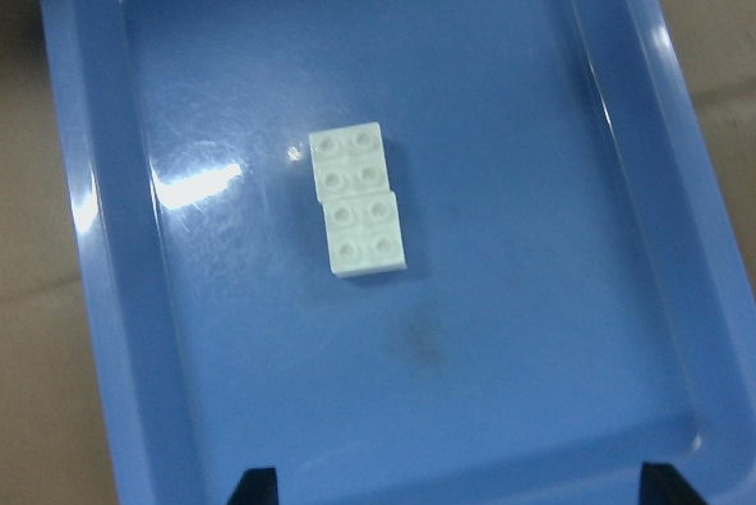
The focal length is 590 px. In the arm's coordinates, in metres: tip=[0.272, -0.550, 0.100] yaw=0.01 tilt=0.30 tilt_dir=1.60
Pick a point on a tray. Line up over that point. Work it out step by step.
Tray: at (455, 412)
Where the gripper would land: (442, 441)
Gap right in the picture ≈ 0.006 m
Gap up in the picture ≈ 0.012 m
Picture right, in the arm's axes = (cos(yaw), sin(yaw)) = (cos(0.01), sin(0.01)) = (1.000, 0.010)
Picture up, in the arm's axes = (-sin(yaw), cos(yaw)) = (-0.010, 1.000)
Move = gap right · picture right + gap up · picture up = 0.006 · (1.000, 0.010) + 0.012 · (-0.010, 1.000) = (0.006, 0.012) m
Goal = tip + move = (0.272, -0.550) + (0.006, 0.012) = (0.278, -0.538) m
Length of the move = √(0.006² + 0.012²) = 0.013 m
Lined up already (within 0.02 m)? 0.013 < 0.02, so yes
